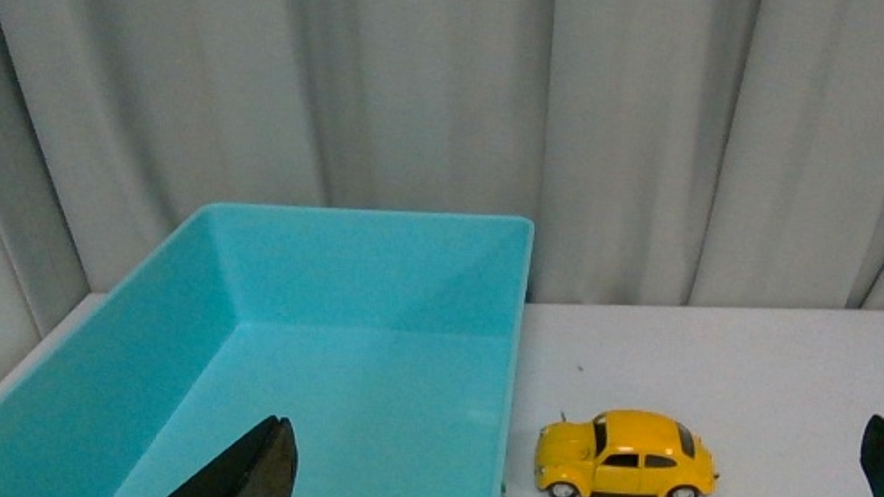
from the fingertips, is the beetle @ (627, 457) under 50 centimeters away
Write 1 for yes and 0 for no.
1

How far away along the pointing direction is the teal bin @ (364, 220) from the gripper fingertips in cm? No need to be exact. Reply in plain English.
The teal bin @ (364, 220): 37 centimeters.

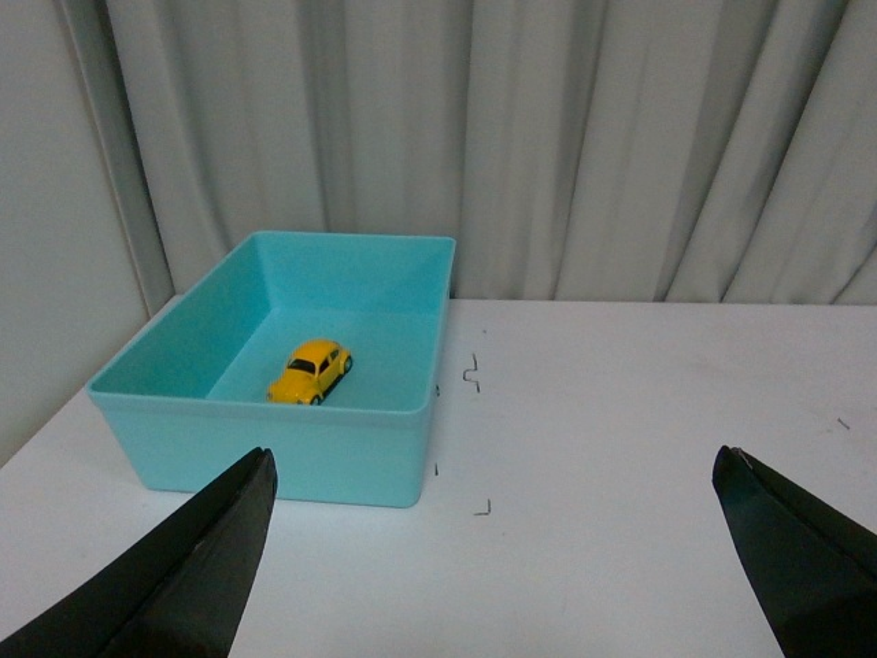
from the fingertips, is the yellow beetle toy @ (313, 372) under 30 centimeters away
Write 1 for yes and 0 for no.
0

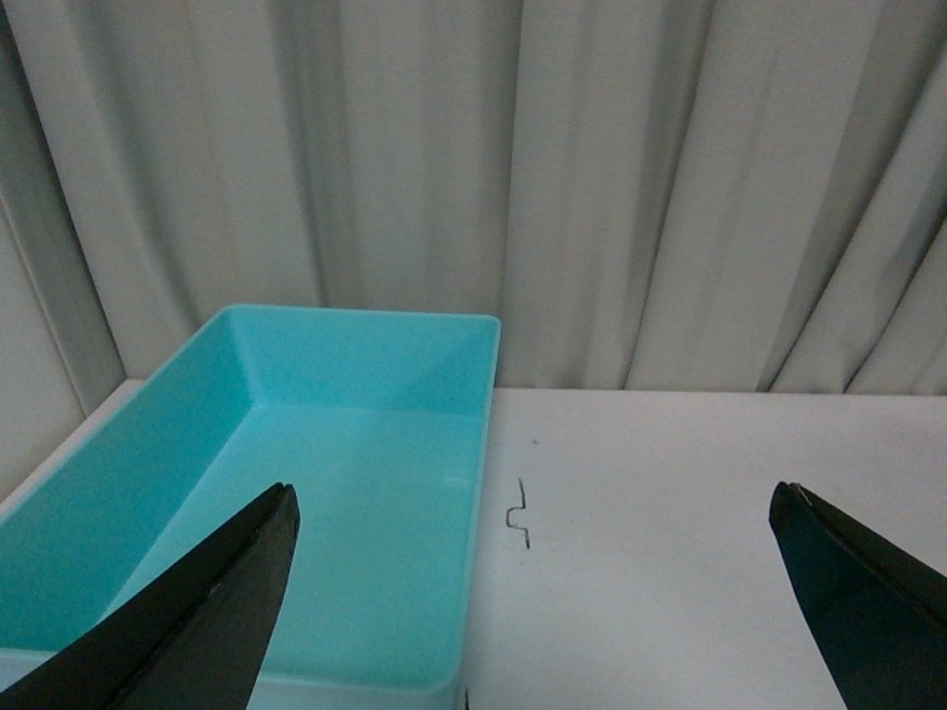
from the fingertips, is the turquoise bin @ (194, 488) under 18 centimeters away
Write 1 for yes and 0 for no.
0

